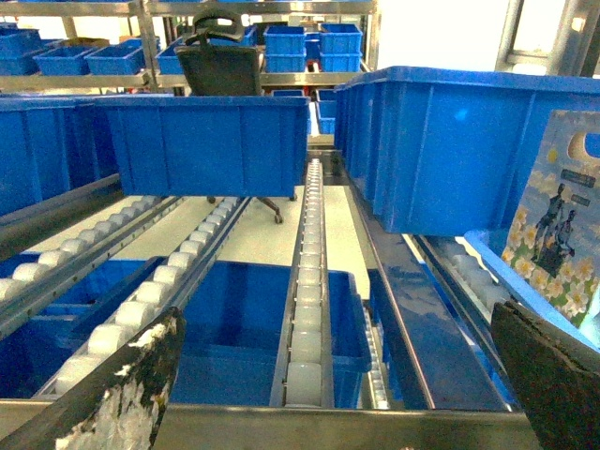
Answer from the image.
- camera depth of pixel [96, 411]: 6 cm
- pixel [14, 191] to pixel [585, 202] depth separation: 26 cm
- pixel [385, 227] z distance from camera: 42 cm
- pixel [248, 165]-pixel [318, 180] closer to camera: pixel [248, 165]
- range to pixel [50, 119]: 59 cm
